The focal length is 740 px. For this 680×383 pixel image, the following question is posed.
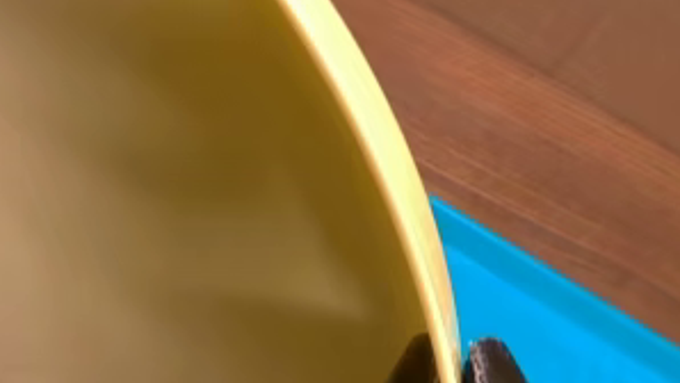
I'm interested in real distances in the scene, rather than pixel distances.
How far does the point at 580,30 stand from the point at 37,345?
1.617 feet

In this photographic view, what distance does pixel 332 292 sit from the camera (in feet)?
0.352

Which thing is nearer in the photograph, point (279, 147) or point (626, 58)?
point (279, 147)

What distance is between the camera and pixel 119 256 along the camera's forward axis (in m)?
0.127

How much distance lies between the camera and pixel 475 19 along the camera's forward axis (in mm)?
567

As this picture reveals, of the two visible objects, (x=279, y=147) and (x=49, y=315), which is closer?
(x=279, y=147)

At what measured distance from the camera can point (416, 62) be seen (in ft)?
1.698

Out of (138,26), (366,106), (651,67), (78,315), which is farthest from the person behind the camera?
(651,67)

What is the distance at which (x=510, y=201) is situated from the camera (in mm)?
479

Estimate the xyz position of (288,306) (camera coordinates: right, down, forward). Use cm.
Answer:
(-0.7, 1.6, 11.3)

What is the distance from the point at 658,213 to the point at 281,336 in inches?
19.36

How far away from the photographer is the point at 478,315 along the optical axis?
1.353 feet

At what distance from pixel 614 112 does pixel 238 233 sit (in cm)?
53.8

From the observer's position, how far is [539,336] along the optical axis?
42.4 cm

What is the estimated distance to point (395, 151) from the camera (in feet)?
0.290

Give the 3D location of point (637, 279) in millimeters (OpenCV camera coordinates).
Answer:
(202, 60, 488)

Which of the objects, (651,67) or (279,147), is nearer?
(279,147)

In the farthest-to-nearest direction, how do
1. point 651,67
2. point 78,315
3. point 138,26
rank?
point 651,67 → point 78,315 → point 138,26

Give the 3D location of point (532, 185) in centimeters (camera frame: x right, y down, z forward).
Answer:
(13.3, -0.4, 49.7)

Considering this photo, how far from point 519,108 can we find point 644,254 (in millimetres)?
139

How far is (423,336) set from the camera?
0.092m

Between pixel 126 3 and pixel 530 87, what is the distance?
490 mm
